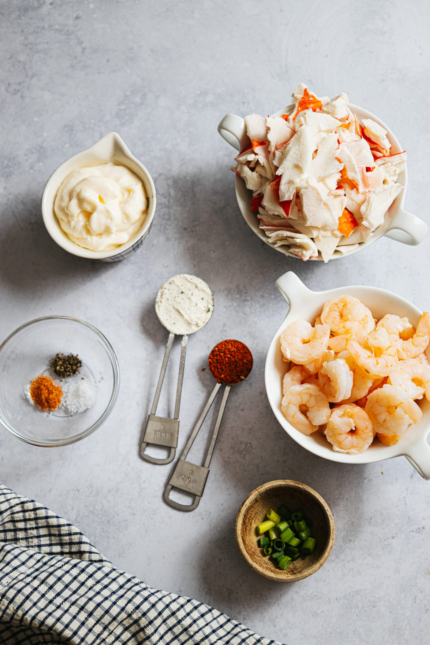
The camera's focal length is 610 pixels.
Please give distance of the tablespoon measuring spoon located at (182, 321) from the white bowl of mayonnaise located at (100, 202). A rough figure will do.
The direct distance between the tablespoon measuring spoon located at (182, 321) and the white bowl of mayonnaise located at (100, 202) works out to 10 centimeters.
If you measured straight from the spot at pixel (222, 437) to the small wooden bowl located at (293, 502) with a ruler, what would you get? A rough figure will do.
The distance separating the spot at pixel (222, 437) and the small wooden bowl located at (293, 502) is roughly 7 centimeters.
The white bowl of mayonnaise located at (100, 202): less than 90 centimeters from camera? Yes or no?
Yes
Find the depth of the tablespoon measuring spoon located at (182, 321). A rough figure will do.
The depth at the tablespoon measuring spoon located at (182, 321) is 43 centimeters.
